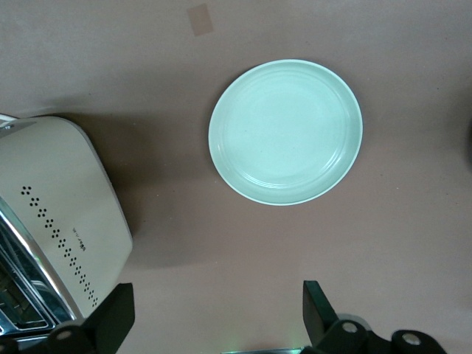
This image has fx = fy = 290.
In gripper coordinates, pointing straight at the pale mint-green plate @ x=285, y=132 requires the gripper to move up.
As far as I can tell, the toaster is 12.1 in from the camera.
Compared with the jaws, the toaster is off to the left.
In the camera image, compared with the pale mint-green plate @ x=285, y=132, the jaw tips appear lower.
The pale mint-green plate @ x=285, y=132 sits 10.5 in from the gripper's fingertips.
